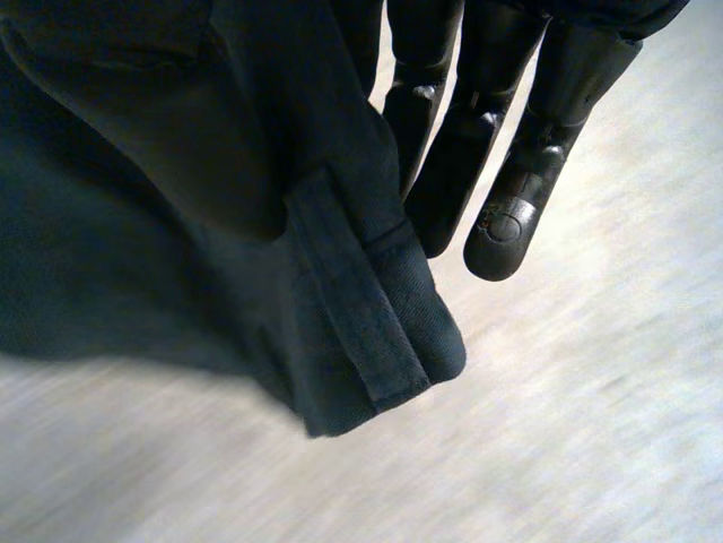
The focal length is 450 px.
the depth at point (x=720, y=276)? 0.681 meters
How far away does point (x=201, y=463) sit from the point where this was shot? 0.536 meters
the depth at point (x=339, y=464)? 0.559 meters
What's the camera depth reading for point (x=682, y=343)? 0.655 meters
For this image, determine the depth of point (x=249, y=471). 0.541 meters
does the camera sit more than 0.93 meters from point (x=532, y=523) No
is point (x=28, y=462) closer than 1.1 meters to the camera Yes
